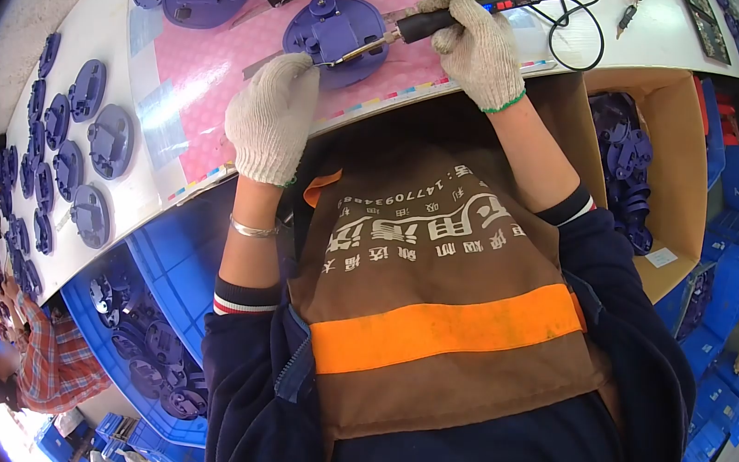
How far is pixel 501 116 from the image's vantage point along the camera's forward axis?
0.25m

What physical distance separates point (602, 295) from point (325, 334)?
238mm

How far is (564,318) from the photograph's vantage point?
15.8cm

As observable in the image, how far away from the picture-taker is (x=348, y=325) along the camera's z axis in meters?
0.20

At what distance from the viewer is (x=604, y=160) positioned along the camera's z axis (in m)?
0.49

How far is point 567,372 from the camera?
0.439 ft

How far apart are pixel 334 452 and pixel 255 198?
227 millimetres

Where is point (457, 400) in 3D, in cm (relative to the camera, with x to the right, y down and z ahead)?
(5.0, 9.9, 13.9)

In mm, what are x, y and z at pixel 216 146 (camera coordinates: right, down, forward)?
(-178, -97, 285)

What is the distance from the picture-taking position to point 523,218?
0.912 ft

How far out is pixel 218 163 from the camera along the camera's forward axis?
0.29 metres

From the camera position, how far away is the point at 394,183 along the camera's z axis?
363 mm

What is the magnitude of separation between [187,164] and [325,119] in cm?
18.3

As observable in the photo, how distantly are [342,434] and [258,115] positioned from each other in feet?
0.79

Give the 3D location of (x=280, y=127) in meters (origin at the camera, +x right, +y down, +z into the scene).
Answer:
(-0.076, -0.087, 0.221)

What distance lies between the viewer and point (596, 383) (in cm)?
12.0
